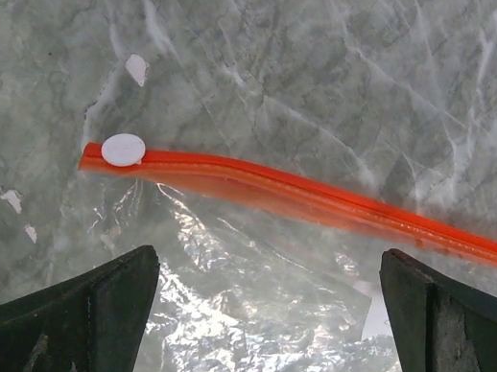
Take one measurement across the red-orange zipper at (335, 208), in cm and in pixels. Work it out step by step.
Physical span ≈ 1.8 cm
Edges: (331, 227), (340, 189)
Span in pixels = √((340 − 331)² + (227 − 189)²) = 39 px
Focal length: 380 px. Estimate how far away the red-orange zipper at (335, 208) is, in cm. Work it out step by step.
Distance = focal length × physical span ÷ span in pixels = 380 × 1.8 ÷ 39 = 17.5 cm
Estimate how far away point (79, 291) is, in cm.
9.7
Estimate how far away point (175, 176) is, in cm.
15.6
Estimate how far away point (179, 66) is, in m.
0.14
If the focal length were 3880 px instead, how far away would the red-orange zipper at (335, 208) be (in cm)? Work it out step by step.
Distance = focal length × physical span ÷ span in pixels = 3880 × 1.8 ÷ 39 = 179.1 cm
